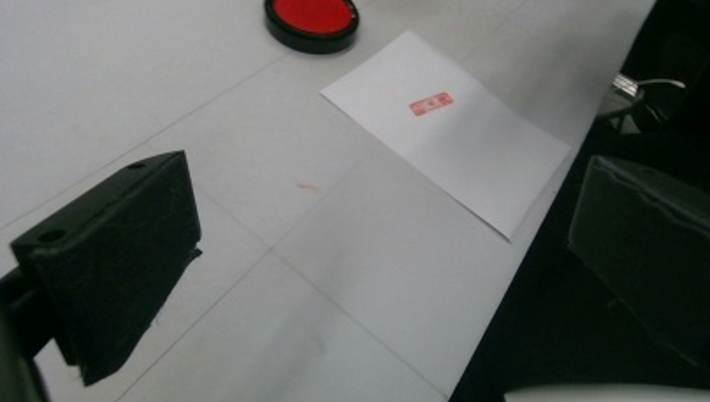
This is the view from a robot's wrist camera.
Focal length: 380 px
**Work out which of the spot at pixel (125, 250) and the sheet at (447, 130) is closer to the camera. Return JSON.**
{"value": "spot at pixel (125, 250)"}

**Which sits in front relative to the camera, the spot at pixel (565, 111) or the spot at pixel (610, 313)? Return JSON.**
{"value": "spot at pixel (610, 313)"}

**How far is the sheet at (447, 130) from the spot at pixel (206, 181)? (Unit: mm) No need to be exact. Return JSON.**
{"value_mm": 155}

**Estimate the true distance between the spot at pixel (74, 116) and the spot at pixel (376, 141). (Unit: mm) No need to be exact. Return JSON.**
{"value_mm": 167}

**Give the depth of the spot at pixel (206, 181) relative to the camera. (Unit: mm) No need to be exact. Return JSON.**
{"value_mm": 200}

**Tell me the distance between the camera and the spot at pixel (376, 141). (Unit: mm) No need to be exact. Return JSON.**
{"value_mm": 239}

